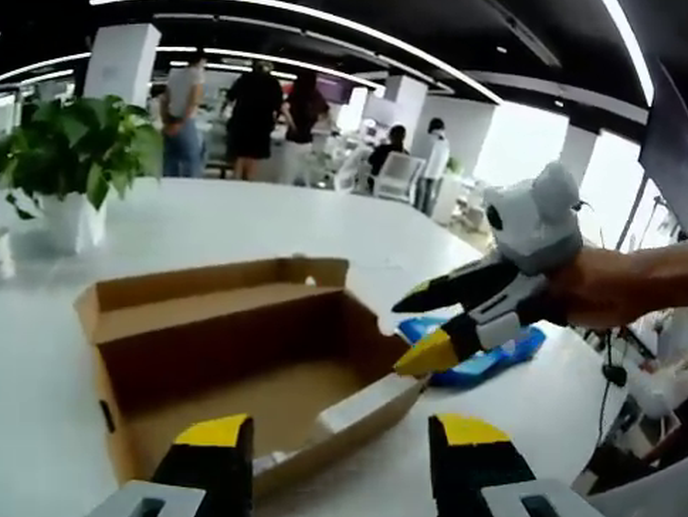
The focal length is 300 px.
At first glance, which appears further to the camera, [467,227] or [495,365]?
[467,227]

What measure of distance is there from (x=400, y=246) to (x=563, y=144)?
5136 millimetres

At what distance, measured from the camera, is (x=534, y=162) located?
171.04 inches

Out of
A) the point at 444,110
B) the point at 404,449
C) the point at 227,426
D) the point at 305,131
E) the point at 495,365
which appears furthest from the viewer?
the point at 444,110

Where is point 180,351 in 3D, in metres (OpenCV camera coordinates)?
(-0.157, 0.086, 0.246)

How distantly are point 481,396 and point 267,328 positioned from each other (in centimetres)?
31.2

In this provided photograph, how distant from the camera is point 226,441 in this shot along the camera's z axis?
80 millimetres

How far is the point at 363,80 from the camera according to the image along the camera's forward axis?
618.1 cm

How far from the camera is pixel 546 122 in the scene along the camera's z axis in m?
4.081

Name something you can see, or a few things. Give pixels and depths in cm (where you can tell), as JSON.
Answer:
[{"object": "blue soft packet", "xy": [492, 357]}, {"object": "brown cardboard shoe box", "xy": [234, 360], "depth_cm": 29.7}, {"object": "potted plant", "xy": [65, 161]}]

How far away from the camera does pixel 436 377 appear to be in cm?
36.7

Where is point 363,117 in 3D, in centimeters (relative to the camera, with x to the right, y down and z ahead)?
(26.1, -188.6, 367.6)

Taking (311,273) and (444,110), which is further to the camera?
(444,110)

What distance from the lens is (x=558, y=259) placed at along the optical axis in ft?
0.592

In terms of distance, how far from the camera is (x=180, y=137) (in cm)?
223.5

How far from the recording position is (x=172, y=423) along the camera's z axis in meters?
0.223

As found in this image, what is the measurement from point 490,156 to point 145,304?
234.39 inches

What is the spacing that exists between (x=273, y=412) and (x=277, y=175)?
2809 millimetres
